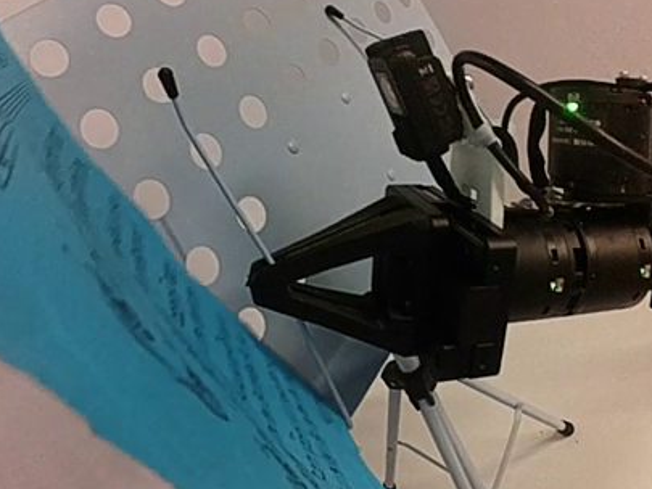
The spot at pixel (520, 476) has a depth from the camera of 64.7 centimeters.
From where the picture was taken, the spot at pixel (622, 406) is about 64.5 centimeters away.
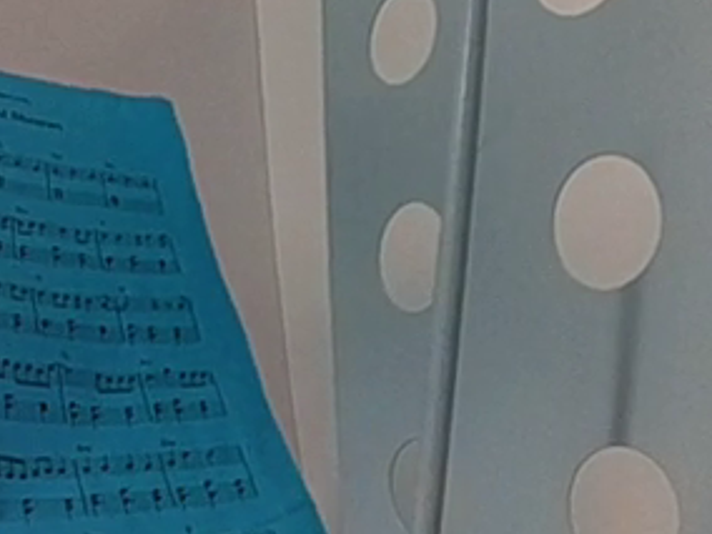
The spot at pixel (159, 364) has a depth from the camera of 30.5 centimeters.
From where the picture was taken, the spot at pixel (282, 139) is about 71.3 centimeters away.
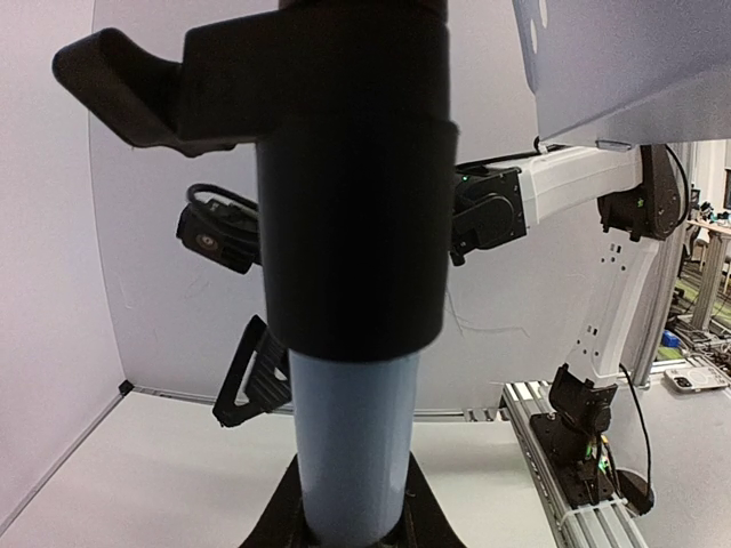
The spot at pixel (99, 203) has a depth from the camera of 57.4 centimeters.
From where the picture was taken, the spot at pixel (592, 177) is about 31.6 centimeters away.
